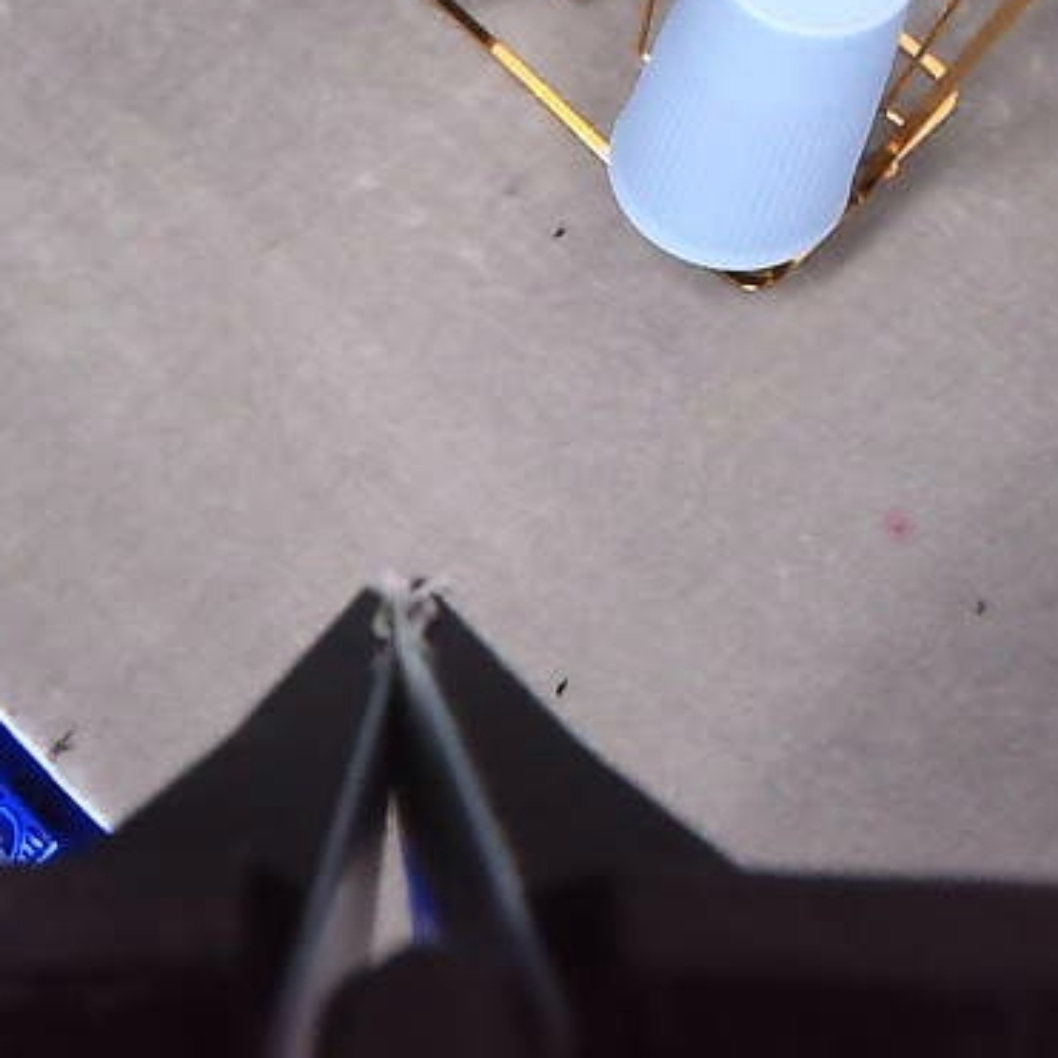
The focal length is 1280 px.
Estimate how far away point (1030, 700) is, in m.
0.437
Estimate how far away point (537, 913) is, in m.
0.072
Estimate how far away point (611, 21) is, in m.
0.507
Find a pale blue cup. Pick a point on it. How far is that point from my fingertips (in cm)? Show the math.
Where the fingertips would meet: pixel (420, 678), depth ≈ 12.3 cm
Pale blue cup: pixel (745, 124), depth ≈ 37.2 cm
Forward = object depth - fingertip depth = 37.2 - 12.3 = 24.9 cm
Right of the fingertips ≈ 9.6 cm
Down from the fingertips ≈ -10.1 cm
Straight-line distance = sqrt(forward^2 + right^2 + down^2) = sqrt(24.9^2 + 9.6^2 + (-10.1)^2) = 28.5 cm
